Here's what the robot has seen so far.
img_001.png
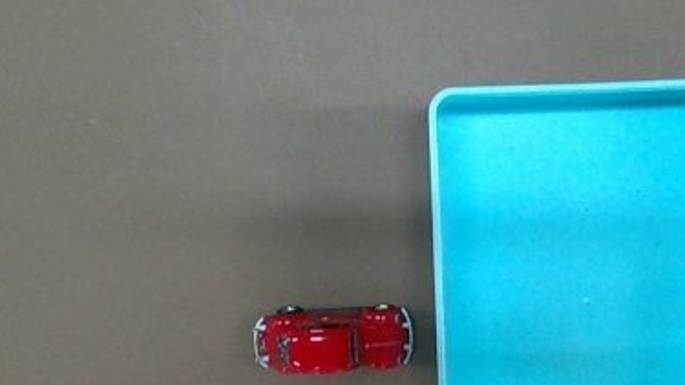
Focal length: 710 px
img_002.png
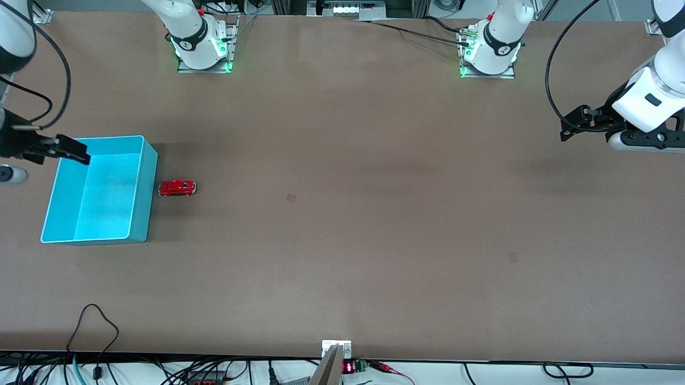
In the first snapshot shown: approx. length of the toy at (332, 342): 5 in
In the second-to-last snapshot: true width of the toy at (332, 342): 2 in
